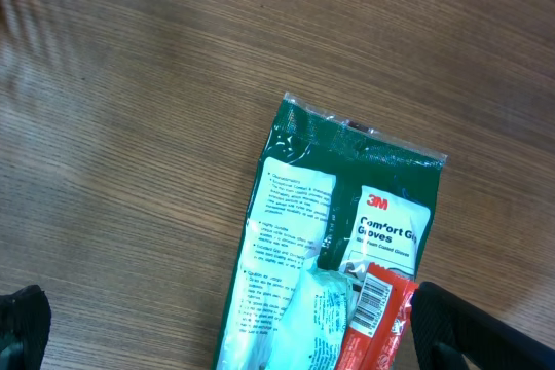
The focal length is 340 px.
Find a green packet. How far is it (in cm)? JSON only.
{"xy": [341, 207], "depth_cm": 22.9}
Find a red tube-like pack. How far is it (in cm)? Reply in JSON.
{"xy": [377, 327], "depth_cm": 18.6}
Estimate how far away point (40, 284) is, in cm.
20.9
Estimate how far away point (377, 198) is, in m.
0.233
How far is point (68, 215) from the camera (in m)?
0.215
